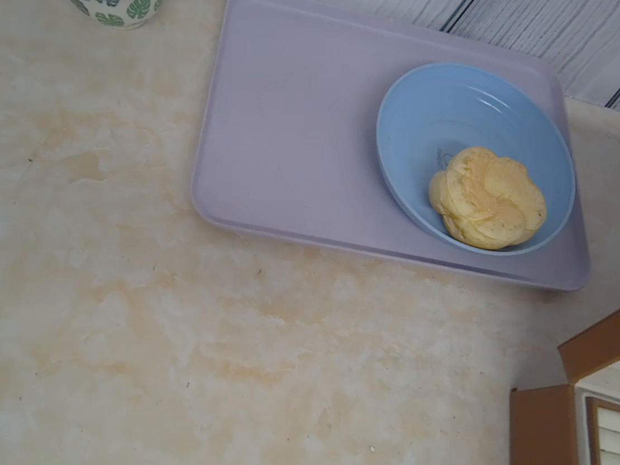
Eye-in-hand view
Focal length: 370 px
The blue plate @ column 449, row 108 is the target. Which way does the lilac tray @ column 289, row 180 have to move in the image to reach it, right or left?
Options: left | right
right
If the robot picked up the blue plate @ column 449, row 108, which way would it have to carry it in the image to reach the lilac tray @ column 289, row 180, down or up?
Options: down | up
down
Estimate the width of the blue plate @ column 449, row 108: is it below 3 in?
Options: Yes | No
No
